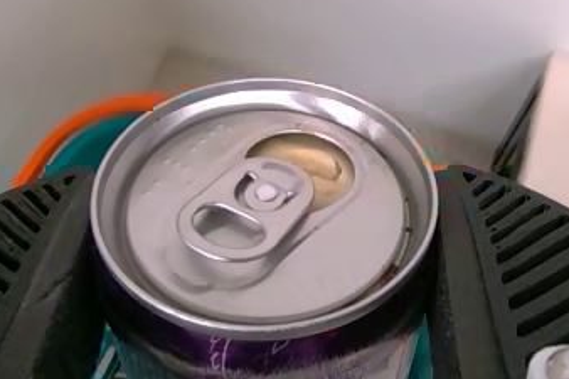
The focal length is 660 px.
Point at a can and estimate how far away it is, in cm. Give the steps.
Pixel: (265, 209)
Endpoints: (106, 310), (423, 310)
Apparent size = 423 - 106 = 317 px
Real size ≈ 5.0 cm
Distance = focal length · real size / apparent size = 660 · 5.0 / 317 = 10.4 cm
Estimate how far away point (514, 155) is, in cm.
44.6
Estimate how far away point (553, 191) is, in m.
0.397
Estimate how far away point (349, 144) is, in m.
0.122
